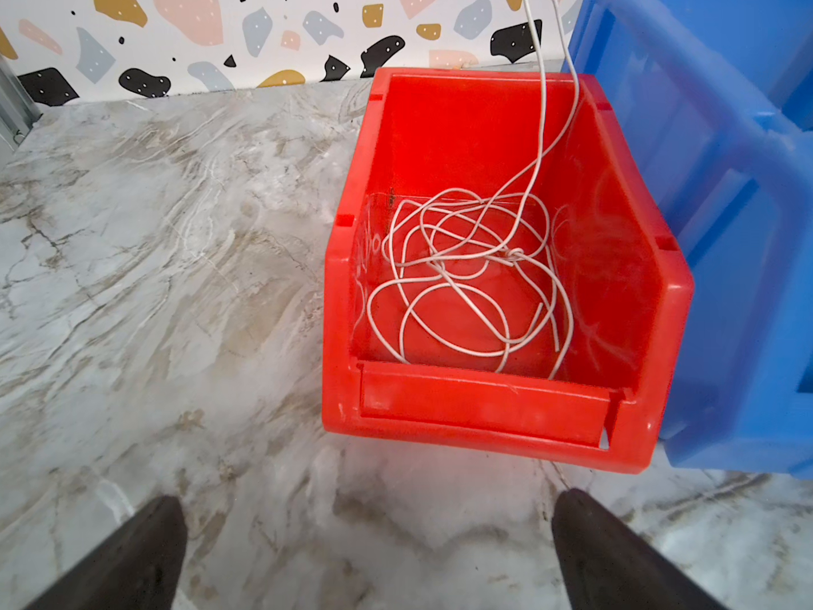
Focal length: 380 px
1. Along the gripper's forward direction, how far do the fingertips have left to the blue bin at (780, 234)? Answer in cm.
4 centimeters
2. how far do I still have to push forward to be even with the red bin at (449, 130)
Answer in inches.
7 inches
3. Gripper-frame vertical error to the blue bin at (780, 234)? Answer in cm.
Up 5 centimeters
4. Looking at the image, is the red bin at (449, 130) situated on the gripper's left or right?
Right
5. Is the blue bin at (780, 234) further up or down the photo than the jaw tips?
Up
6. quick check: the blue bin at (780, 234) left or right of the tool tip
Right
